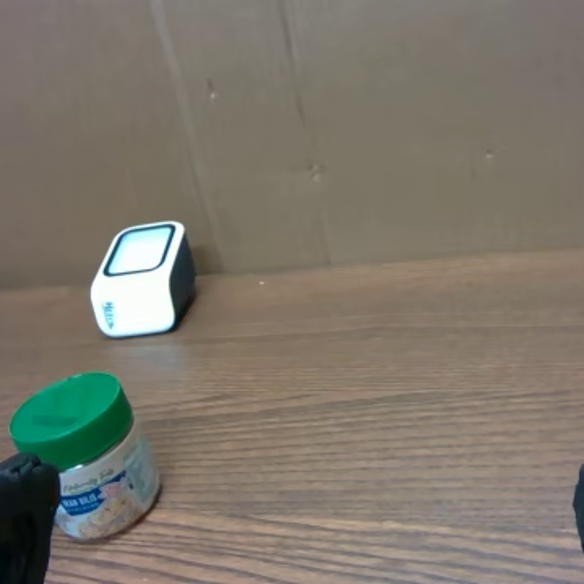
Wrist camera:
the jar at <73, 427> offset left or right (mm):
144 left
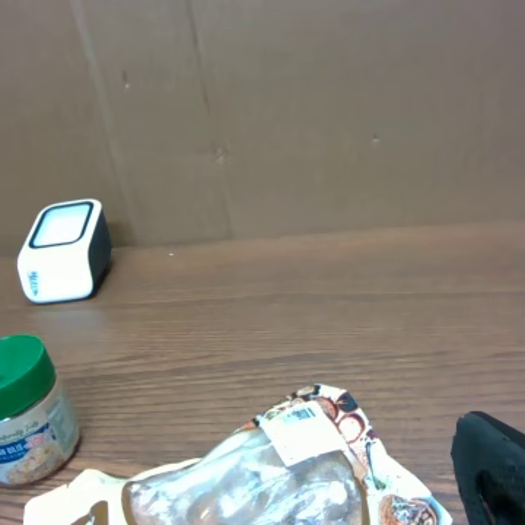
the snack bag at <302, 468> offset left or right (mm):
40 right
